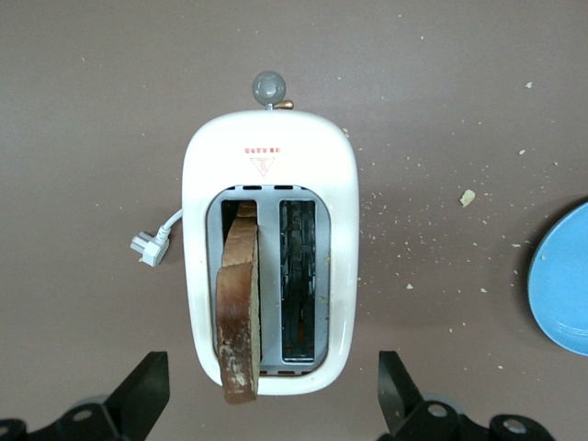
- pixel of the white toaster: (268, 184)
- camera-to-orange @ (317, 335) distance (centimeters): No orange in this image.
